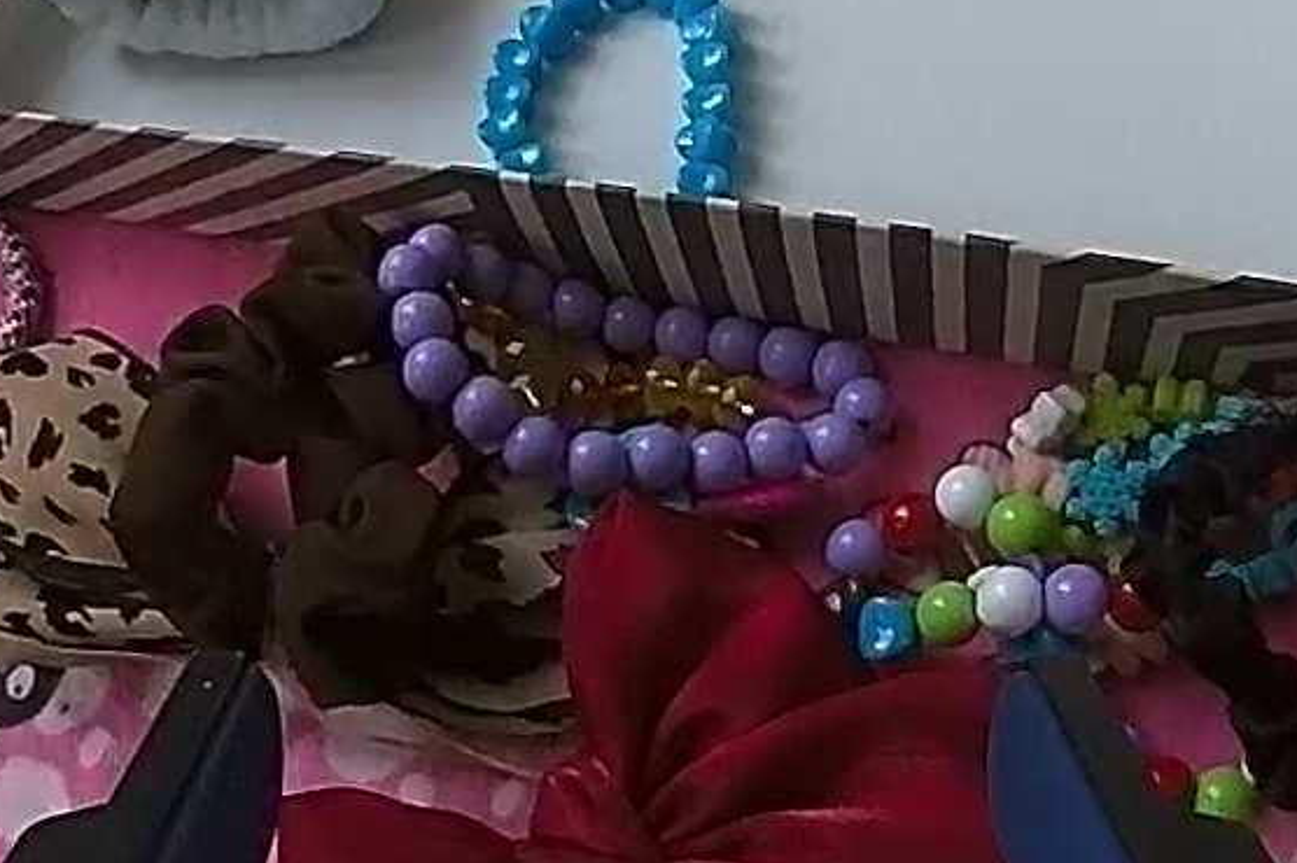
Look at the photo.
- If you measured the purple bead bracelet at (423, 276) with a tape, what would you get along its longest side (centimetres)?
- 7.3 centimetres
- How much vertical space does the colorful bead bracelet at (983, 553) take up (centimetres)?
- 1.8 centimetres
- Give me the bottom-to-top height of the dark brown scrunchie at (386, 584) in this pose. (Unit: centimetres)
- 4.1 centimetres
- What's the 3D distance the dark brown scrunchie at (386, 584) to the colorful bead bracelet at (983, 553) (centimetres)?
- 8.6 centimetres
